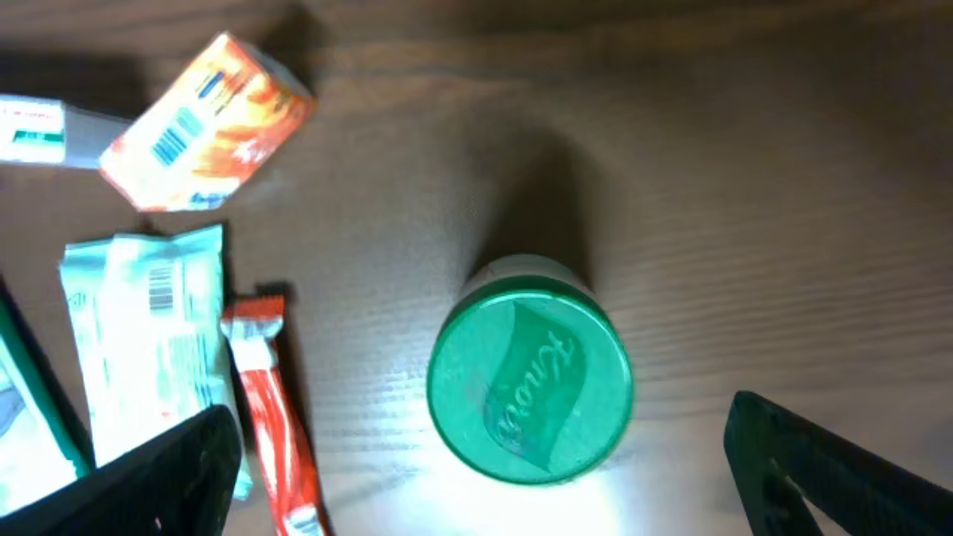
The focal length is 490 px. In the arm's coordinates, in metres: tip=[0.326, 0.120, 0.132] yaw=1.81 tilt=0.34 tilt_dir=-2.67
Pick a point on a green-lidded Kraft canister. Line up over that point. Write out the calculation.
Green-lidded Kraft canister: at (530, 390)
Going straight down, the gripper lands at: (487, 361)
Error right in the image ≈ 0.014 m
Error up in the image ≈ -0.010 m
Image right, in the arm's axes = (cos(yaw), sin(yaw)) = (cos(1.81), sin(1.81)) = (-0.237, 0.972)
Image up, in the arm's axes = (-sin(yaw), cos(yaw)) = (-0.972, -0.237)
Move = error right · image right + error up · image up = 0.014 · (-0.237, 0.972) + (-0.010) · (-0.972, -0.237) = (0.006, 0.016) m
Goal = tip + move = (0.326, 0.120) + (0.006, 0.016) = (0.332, 0.136) m
Distance to move = √(0.006² + 0.016²) = 0.017 m
Lined up before moving (within 0.02 m)? 0.017 < 0.02, so yes
